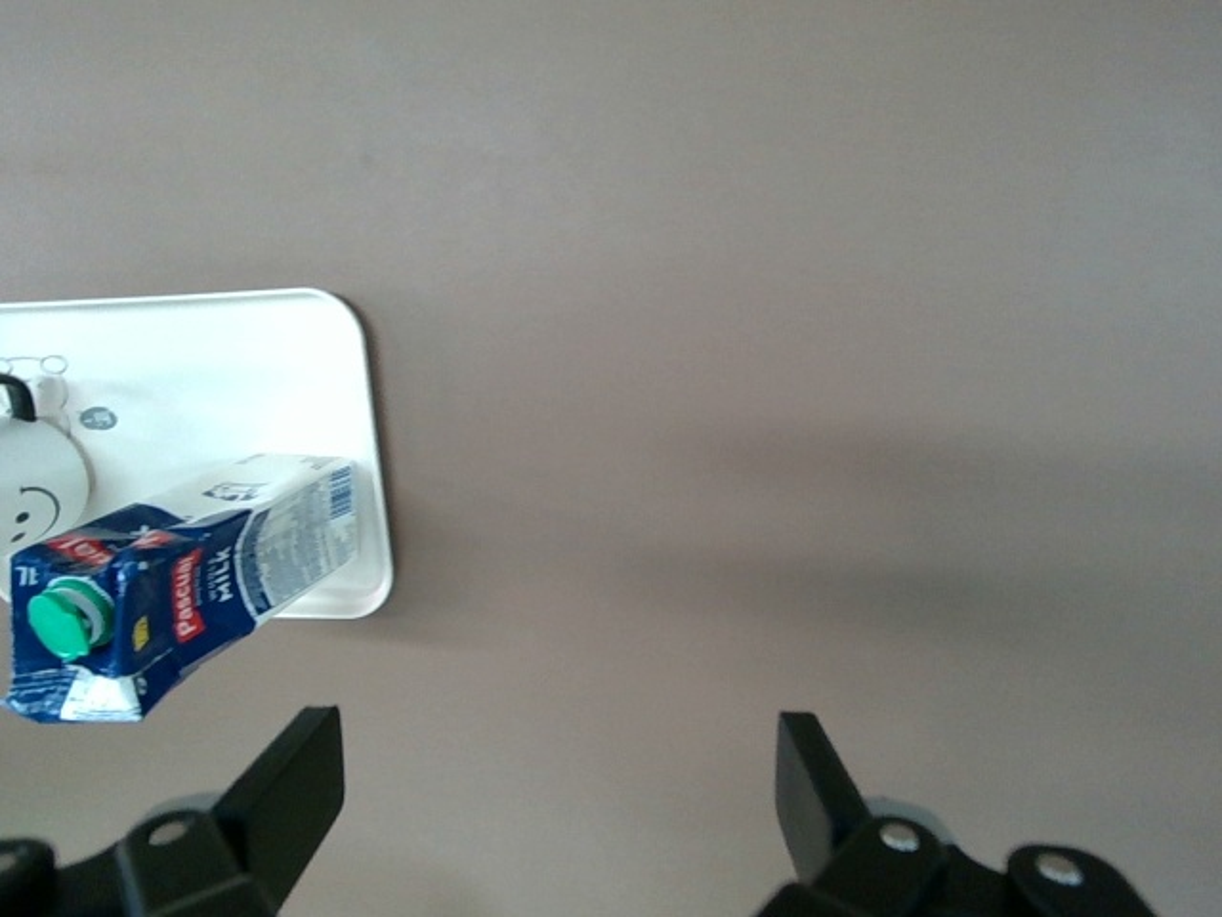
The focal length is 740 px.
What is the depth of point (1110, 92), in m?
0.39
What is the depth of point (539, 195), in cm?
43.3
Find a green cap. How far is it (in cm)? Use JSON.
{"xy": [73, 612], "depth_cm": 29.8}
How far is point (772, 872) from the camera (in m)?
0.52
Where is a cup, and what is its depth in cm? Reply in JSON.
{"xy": [44, 472], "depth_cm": 47.5}
